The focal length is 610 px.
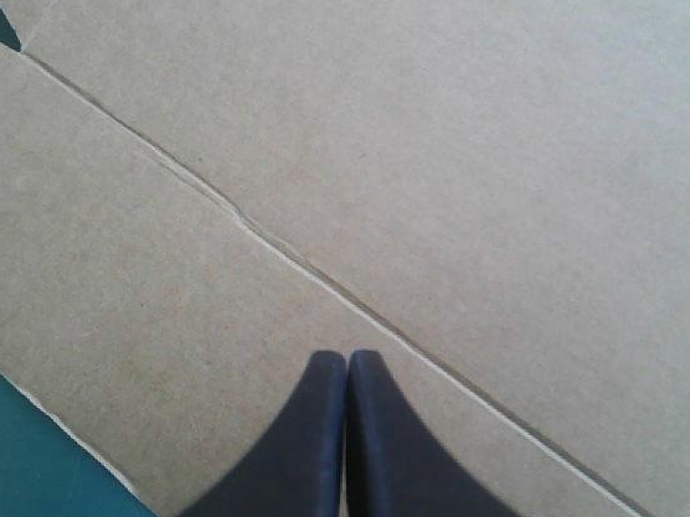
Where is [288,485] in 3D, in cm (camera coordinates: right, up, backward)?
(-0.7, -2.7, -7.5)

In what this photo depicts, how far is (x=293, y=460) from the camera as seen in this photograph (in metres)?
0.081

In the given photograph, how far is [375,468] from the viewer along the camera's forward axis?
0.263 feet

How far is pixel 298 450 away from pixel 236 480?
0.033 feet

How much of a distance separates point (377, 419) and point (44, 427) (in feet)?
0.542

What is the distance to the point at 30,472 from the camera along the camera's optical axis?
20.9 cm

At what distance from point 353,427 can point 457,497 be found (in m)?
0.027

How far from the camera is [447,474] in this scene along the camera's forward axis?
0.260 feet

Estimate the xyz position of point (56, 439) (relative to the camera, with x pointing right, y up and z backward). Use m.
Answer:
(-0.098, -0.061, -0.212)

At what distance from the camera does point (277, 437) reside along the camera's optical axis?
0.285 feet

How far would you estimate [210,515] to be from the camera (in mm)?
68

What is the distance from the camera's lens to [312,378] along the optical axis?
0.105 metres

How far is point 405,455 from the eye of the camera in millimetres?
83

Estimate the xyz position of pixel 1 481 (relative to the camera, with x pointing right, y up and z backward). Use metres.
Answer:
(-0.114, -0.074, -0.208)

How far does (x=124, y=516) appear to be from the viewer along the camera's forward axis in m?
0.204
